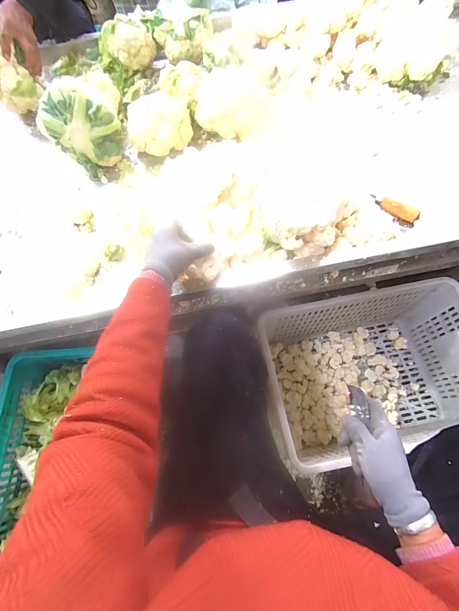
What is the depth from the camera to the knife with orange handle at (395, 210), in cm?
62.9
